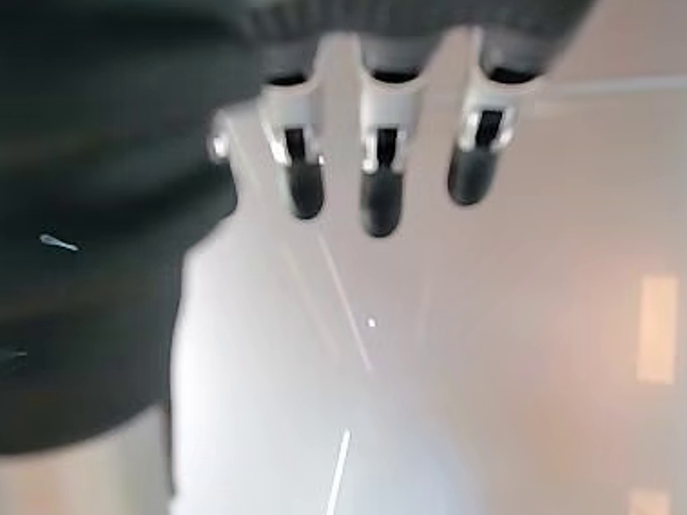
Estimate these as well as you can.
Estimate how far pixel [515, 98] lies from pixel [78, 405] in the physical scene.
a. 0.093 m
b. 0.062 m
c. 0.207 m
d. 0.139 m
d.

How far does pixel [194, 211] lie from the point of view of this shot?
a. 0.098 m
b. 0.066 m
b.

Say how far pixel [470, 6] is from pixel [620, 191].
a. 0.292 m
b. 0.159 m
a.

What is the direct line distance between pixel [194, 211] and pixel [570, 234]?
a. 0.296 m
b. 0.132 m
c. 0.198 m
a.

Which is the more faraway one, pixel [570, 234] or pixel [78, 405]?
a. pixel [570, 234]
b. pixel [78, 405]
a.

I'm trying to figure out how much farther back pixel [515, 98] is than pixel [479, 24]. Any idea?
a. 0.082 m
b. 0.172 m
a.

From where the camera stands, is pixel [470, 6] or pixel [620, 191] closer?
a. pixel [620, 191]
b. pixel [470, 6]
b.

